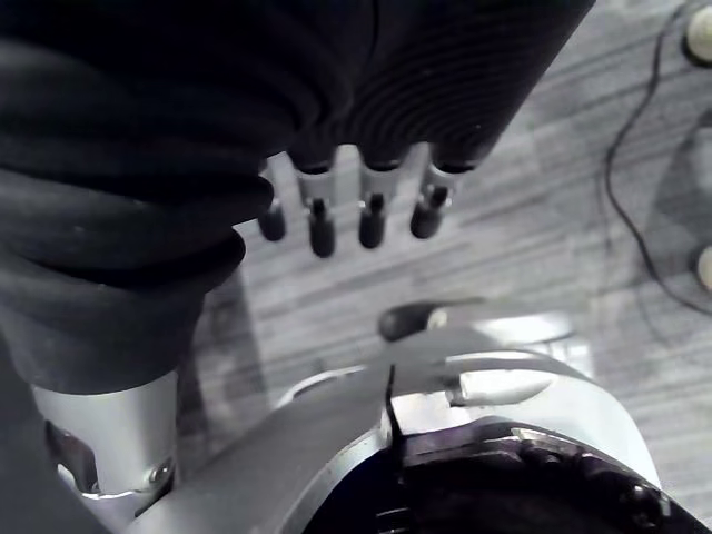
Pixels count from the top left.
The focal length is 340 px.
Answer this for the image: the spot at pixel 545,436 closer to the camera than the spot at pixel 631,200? yes
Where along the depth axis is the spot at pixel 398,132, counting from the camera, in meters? 0.088
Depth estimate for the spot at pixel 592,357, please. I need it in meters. 0.472
